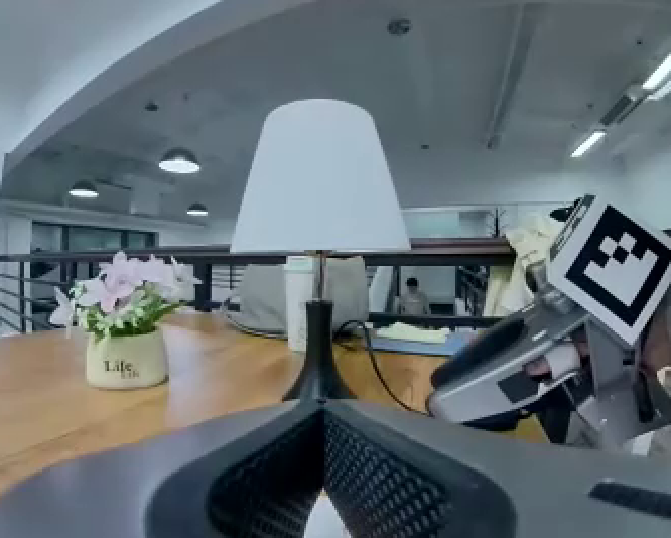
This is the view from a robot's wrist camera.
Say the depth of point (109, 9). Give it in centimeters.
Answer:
About 150.7cm
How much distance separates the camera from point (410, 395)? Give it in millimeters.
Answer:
About 399mm
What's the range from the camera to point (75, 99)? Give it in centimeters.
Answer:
About 168.9cm
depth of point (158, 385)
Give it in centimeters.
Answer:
About 40.0cm
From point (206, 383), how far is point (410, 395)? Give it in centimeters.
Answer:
About 29.6cm
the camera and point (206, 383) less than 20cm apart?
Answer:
No
